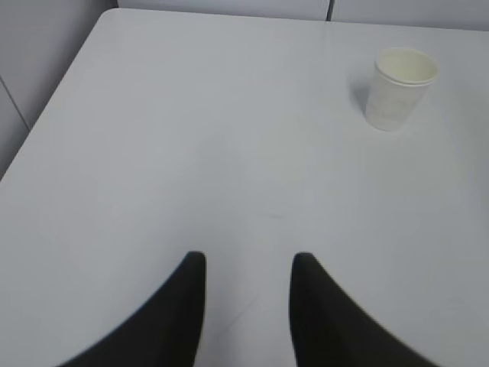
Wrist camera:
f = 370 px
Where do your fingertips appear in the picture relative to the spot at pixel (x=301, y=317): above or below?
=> Above
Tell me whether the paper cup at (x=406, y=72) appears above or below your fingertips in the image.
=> Above
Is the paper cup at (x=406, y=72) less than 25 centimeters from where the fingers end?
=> No
